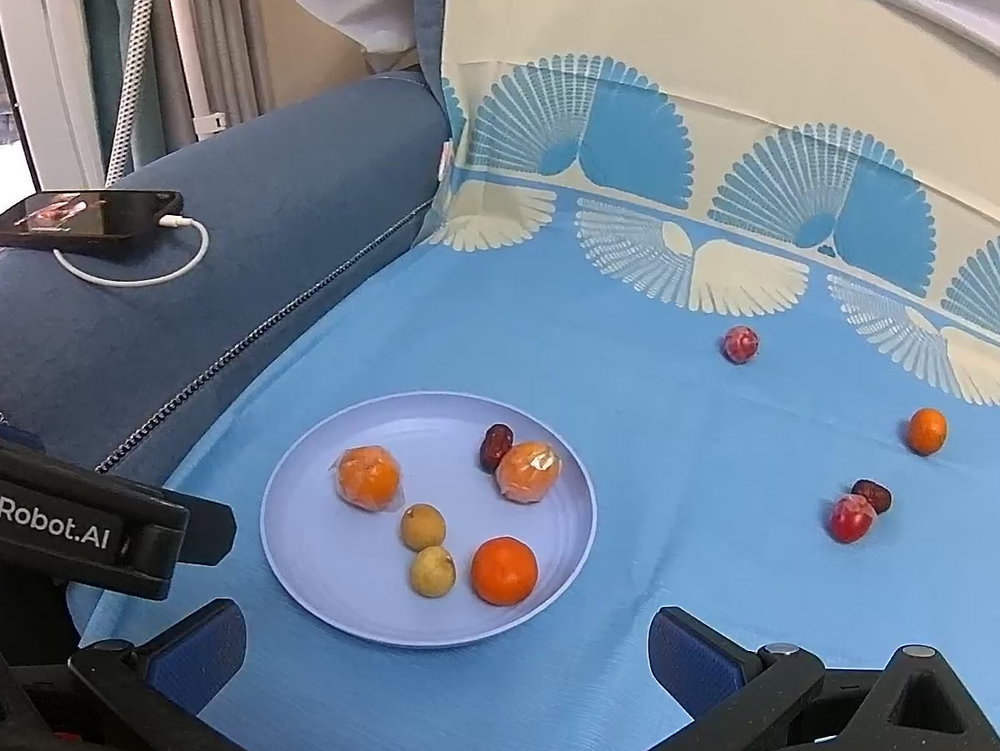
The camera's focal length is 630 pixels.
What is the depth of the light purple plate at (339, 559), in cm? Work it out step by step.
Actual size ≈ 19.3 cm
Edge pixels: (261, 519), (595, 519)
Size in pixels = 595 - 261 = 334 px
Distance = focal length · actual size / size in pixels = 630 · 19.3 / 334 = 36.4 cm
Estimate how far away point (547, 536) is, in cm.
36.2
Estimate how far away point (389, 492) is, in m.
0.369
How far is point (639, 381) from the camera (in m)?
0.473
